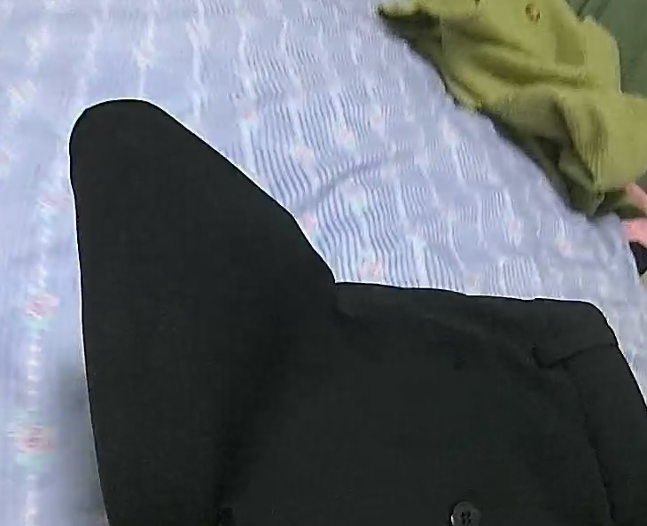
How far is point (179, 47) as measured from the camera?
50.9 centimetres

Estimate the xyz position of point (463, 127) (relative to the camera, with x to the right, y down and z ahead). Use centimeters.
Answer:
(18.2, -17.4, 66.1)

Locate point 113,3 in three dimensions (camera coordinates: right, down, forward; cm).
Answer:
(-20.4, -29.6, 51.9)

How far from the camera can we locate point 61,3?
0.490 m

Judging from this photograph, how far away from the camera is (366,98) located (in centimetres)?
59.3

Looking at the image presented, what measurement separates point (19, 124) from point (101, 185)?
11.36 inches

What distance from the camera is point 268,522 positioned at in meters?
0.168

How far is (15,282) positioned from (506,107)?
637mm

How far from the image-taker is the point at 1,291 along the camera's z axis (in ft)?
0.928

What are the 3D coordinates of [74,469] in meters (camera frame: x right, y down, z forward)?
(-0.127, 0.106, 0.246)

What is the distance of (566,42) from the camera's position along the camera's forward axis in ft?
2.473

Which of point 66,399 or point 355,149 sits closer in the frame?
point 66,399

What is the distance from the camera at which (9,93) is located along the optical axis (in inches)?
15.09

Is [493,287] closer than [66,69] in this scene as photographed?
No

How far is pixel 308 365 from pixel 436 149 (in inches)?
17.28

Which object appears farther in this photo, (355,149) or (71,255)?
(355,149)

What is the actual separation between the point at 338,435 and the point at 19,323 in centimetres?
19.8

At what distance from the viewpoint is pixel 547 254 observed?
574mm

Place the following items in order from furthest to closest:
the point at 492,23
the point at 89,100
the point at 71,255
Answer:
the point at 492,23
the point at 89,100
the point at 71,255

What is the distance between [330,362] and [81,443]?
146mm

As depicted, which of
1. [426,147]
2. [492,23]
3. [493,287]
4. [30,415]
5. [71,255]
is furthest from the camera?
[492,23]

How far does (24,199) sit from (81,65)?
17.7 cm

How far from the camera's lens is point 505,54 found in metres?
0.695
